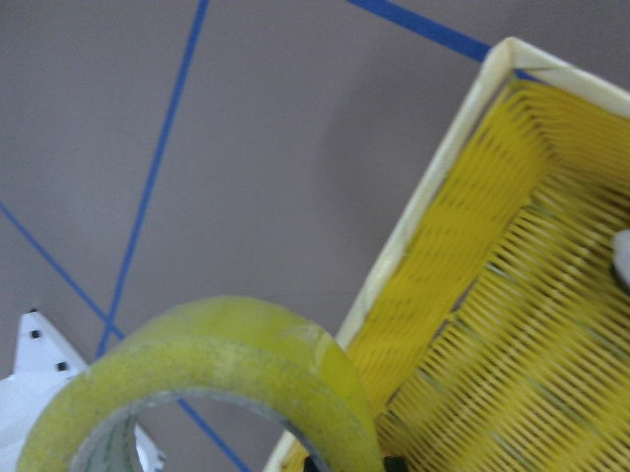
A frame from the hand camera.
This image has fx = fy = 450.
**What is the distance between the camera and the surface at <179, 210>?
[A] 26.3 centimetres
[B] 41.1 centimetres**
B

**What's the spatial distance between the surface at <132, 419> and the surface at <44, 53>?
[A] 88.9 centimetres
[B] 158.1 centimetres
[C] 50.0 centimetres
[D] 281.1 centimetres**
C

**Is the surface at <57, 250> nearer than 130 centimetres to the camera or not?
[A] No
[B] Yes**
B

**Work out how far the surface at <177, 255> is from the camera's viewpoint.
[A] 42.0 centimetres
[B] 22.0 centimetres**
A

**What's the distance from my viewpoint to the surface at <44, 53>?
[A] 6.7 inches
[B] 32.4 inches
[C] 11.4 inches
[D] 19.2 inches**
D

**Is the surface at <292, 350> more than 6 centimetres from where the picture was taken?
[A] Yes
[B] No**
A

